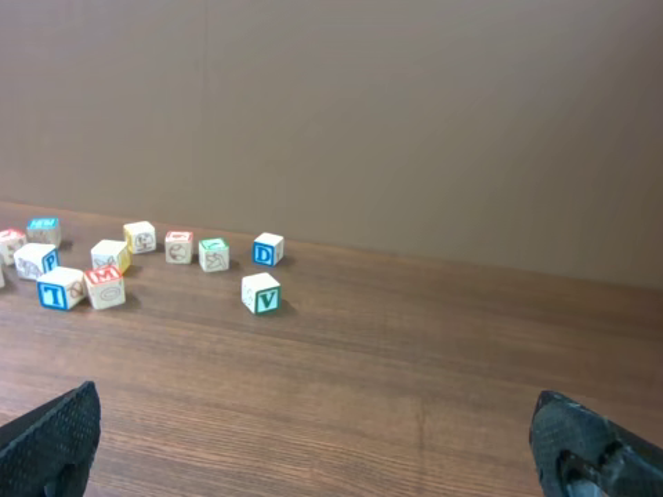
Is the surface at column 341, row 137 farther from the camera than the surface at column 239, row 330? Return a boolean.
true
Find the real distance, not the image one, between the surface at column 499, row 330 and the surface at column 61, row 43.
62.7 cm
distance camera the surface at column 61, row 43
55.6 cm
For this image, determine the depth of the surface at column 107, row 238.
56.3 cm
